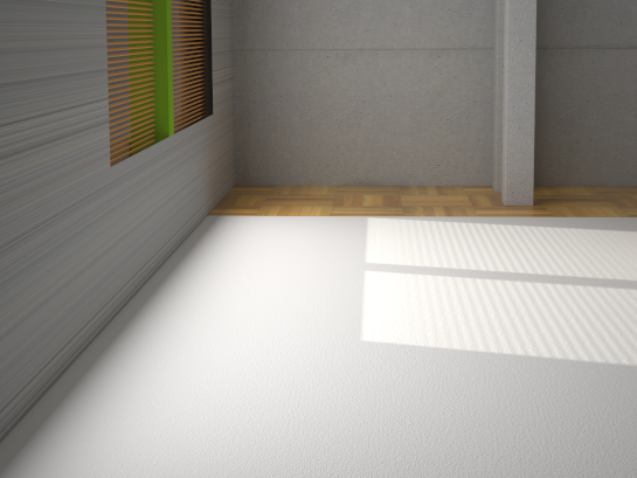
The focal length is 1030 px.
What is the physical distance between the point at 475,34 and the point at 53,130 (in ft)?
16.5

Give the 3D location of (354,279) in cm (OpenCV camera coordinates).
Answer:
(18, 20, 522)

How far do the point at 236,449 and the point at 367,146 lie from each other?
209 inches

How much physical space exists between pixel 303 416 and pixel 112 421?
0.61m

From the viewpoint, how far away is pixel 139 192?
5.00 meters

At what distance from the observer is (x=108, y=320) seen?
4.46 meters

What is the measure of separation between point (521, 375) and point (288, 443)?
1.02 metres

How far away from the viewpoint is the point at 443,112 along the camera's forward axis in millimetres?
8152

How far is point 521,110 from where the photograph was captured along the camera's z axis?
7176 mm

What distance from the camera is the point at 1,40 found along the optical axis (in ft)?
10.2

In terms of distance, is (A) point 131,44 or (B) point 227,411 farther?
(A) point 131,44

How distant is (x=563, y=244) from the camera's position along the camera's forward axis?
19.7 ft

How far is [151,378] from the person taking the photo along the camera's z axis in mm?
3799

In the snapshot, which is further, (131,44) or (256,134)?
(256,134)

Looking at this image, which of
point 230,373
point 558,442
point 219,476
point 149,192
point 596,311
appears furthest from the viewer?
point 149,192

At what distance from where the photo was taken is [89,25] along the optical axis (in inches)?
160

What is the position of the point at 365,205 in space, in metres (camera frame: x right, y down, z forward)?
(0.33, -0.24, 7.39)

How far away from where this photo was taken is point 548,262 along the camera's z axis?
5.57m

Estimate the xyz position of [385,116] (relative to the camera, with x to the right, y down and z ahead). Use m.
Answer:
(0.53, -0.98, 8.19)

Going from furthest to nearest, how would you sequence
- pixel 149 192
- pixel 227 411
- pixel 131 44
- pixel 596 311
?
pixel 131 44 → pixel 149 192 → pixel 596 311 → pixel 227 411

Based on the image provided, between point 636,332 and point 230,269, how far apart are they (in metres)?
2.12

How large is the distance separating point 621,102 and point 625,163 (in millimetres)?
484
